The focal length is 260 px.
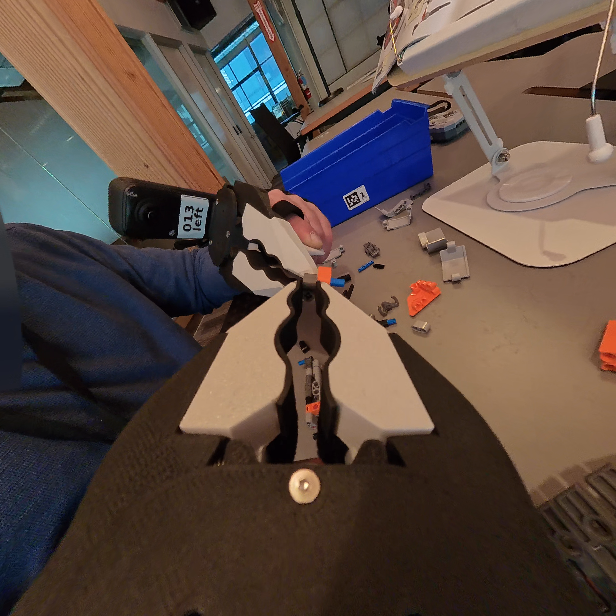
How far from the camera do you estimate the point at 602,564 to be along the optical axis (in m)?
0.079

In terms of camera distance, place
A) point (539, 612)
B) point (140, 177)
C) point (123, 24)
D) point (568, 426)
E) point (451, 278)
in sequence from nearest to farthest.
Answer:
1. point (539, 612)
2. point (568, 426)
3. point (451, 278)
4. point (140, 177)
5. point (123, 24)

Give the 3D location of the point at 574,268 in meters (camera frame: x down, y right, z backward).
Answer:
(-0.033, 0.219, -0.212)

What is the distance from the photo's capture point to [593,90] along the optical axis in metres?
0.189

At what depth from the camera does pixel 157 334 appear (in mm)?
363

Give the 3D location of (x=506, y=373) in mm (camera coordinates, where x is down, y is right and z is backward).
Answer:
(47, 142, -185)

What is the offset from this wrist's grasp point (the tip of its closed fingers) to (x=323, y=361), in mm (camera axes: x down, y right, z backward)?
(73, 16, -128)

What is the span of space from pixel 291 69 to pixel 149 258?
15.675 ft

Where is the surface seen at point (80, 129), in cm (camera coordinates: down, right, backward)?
(-42.5, -54.0, -61.4)

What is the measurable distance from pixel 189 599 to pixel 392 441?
46mm

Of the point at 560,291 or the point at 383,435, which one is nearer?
the point at 383,435

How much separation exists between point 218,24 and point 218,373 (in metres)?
6.892

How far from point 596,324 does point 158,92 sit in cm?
96.6

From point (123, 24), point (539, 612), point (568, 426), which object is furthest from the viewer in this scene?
point (123, 24)

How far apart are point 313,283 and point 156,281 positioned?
0.372 meters

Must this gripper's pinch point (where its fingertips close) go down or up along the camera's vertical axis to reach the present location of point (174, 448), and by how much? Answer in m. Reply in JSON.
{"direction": "down", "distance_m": 0.047}

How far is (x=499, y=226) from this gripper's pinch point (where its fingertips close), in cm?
25.5

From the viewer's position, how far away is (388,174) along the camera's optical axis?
43.5 centimetres

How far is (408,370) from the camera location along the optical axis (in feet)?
0.260

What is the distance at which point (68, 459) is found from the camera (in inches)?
9.08

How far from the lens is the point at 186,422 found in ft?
0.212

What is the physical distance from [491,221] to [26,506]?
502mm

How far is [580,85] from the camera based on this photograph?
1.319 feet

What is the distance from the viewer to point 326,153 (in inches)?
23.25

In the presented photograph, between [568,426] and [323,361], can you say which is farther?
[323,361]

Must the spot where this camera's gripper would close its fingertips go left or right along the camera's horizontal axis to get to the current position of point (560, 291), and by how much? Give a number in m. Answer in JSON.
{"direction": "right", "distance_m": 0.199}

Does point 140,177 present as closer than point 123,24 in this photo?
Yes
